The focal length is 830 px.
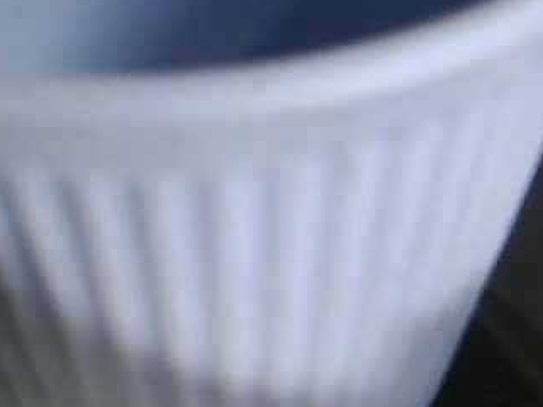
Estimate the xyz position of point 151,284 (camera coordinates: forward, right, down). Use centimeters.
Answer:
(6.1, -0.9, 0.6)

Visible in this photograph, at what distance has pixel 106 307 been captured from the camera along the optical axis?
63 mm

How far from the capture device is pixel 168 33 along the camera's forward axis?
126mm

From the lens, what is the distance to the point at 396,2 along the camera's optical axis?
10.9 cm

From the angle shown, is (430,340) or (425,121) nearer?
(425,121)

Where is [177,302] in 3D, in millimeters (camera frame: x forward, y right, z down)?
(63, -7, 7)

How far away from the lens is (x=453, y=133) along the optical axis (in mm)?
58

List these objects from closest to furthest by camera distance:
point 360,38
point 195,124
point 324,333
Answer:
1. point 195,124
2. point 324,333
3. point 360,38

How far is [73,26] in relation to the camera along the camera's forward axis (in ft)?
0.389

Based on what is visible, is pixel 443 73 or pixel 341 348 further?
pixel 341 348

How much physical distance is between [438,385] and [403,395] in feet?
0.048

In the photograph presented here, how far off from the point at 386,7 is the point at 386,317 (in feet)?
0.169

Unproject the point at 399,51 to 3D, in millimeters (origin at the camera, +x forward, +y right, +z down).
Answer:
(50, 8, -9)

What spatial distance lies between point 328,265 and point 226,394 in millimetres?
18

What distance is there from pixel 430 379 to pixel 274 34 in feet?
0.182

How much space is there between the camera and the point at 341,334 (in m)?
0.072

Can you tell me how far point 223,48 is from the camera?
5.05 inches

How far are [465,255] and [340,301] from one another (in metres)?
0.014

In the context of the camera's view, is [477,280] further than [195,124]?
Yes

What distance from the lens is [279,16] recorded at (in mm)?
123

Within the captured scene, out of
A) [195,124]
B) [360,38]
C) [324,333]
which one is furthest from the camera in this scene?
[360,38]

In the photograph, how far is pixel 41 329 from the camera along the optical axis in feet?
0.220
